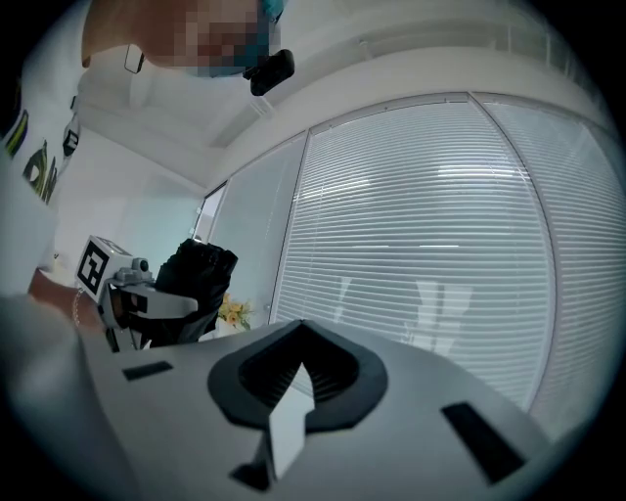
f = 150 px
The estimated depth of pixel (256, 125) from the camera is 63 inches.
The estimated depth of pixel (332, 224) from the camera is 24 inches.
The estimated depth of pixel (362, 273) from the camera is 20 inches.
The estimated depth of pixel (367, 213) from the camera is 21 inches.
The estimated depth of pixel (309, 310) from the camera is 22 inches.
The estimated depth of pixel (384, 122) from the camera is 24 inches.
